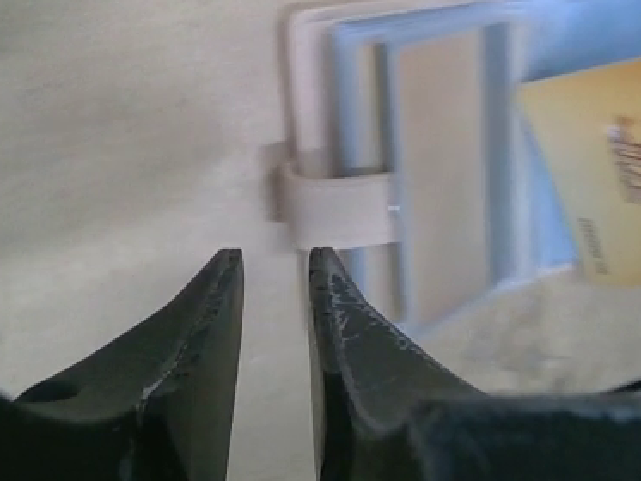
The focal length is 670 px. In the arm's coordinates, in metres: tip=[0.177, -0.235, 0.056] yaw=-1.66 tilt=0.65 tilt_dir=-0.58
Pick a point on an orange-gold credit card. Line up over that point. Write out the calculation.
Orange-gold credit card: pixel (626, 131)
Spot straight below the gripper: (227, 197)
Gap right in the picture ~ 0.115 m
Gap up in the picture ~ 0.016 m
Picture right, in the arm's axes = (cos(yaw), sin(yaw)) = (cos(-1.66), sin(-1.66)) = (-0.089, -0.996)
Picture up, in the arm's axes = (-sin(yaw), cos(yaw)) = (0.996, -0.089)
Move = gap right * picture right + gap up * picture up = 0.115 * (-0.089, -0.996) + 0.016 * (0.996, -0.089) = (0.006, -0.116) m
New position = tip + move = (0.177, -0.235) + (0.006, -0.116) = (0.183, -0.351) m
Distance to move = sqrt(0.006**2 + (-0.116)**2) = 0.116 m
Lined up already (within 0.02 m)? 0.116 >= 0.02, so no
